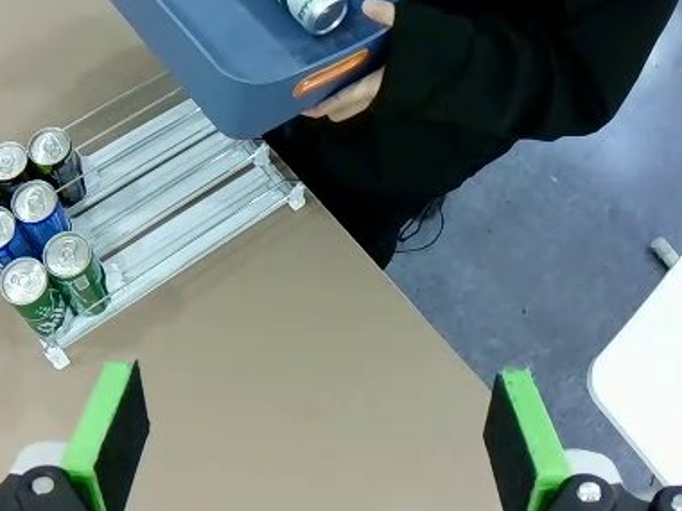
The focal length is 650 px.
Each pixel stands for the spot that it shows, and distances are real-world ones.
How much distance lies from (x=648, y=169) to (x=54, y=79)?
6.510 ft

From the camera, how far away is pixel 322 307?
79.1 centimetres

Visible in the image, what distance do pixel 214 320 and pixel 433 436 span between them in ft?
0.973

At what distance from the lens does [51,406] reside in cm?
69.0

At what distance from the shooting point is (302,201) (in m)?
0.840

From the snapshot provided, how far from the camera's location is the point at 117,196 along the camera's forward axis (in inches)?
31.69

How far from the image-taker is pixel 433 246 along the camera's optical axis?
1.871m

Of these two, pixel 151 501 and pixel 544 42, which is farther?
pixel 151 501

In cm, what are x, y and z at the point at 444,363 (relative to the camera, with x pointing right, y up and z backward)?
(12.7, -13.3, -78.2)

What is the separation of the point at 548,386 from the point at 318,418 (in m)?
1.210

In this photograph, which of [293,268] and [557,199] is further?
[557,199]

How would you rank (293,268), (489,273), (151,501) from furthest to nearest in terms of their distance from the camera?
(489,273) → (293,268) → (151,501)

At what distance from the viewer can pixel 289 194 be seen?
84.0cm

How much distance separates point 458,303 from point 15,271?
1.385 metres

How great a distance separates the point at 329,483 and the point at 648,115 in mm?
2087

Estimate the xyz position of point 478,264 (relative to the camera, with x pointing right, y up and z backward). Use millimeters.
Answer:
(404, -29, -1871)

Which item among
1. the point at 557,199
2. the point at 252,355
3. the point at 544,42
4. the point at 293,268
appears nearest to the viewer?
the point at 544,42

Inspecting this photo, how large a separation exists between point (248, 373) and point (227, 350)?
3.8cm

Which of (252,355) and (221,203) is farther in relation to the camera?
(221,203)

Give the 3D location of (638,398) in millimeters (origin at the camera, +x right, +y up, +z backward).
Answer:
(407, -202, -808)

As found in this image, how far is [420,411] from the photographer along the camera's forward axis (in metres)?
0.753

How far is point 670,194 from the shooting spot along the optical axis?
209.6cm

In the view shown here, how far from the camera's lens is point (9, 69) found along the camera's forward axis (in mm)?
867
